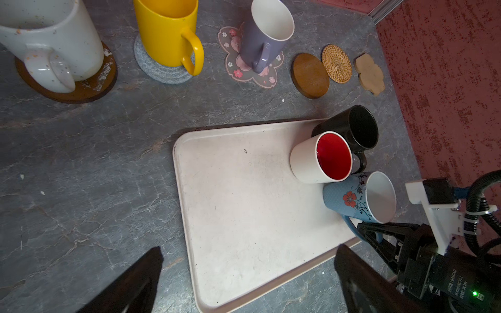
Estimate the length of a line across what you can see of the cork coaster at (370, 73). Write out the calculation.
True span ~ 12.9 cm
Opposite edges: (363, 53), (377, 95)
Span in pixels = sqrt((377 - 363)**2 + (95 - 53)**2) = 44 px
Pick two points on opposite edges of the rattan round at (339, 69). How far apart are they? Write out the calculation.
True span ~ 11.0 cm
Opposite edges: (328, 45), (345, 83)
Span in pixels = sqrt((345 - 328)**2 + (83 - 45)**2) = 42 px
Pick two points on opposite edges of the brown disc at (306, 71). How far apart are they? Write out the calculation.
True span ~ 11.4 cm
Opposite edges: (298, 53), (319, 97)
Span in pixels = sqrt((319 - 298)**2 + (97 - 53)**2) = 49 px
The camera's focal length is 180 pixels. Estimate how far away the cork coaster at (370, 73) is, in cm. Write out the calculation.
Distance = focal length * true span / span in pixels = 180 * 12.9 / 44 = 52.8 cm
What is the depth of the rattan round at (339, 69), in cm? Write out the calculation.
Distance = focal length * true span / span in pixels = 180 * 11.0 / 42 = 47.1 cm
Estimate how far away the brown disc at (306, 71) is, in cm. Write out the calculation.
Distance = focal length * true span / span in pixels = 180 * 11.4 / 49 = 41.9 cm
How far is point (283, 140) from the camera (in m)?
0.376
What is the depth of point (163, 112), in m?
0.298
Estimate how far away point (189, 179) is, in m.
0.291
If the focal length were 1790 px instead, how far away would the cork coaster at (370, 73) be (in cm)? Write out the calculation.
Distance = focal length * true span / span in pixels = 1790 * 12.9 / 44 = 524.8 cm
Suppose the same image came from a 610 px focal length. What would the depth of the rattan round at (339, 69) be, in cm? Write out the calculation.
Distance = focal length * true span / span in pixels = 610 * 11.0 / 42 = 159.8 cm
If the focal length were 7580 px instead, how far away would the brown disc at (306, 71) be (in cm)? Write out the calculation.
Distance = focal length * true span / span in pixels = 7580 * 11.4 / 49 = 1763.5 cm
